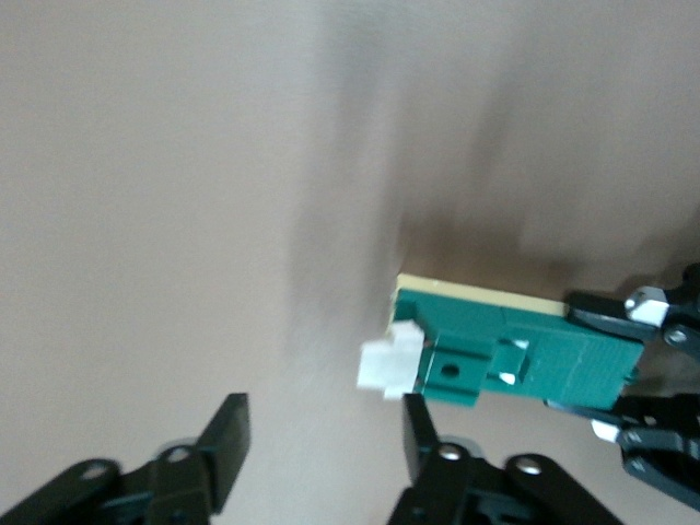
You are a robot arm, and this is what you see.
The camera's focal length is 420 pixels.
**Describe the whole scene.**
The view shows a plain, pale grey-beige surface with soft shadows towards the upper right. Black mechanical fingers with metal screws reach in from the bottom and the right edge. A teal object with a cream edge and a white piece on its left end is at the right, beside the fingers on that side.

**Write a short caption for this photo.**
A teal object with a white piece at one end sits between black mechanical fingers above a plain, pale surface.

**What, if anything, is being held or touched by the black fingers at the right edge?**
A teal object with a cream edge

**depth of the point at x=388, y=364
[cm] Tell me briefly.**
Around 20.0 centimeters.

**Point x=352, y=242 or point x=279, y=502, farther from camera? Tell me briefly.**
Point x=279, y=502 is the more distant one.

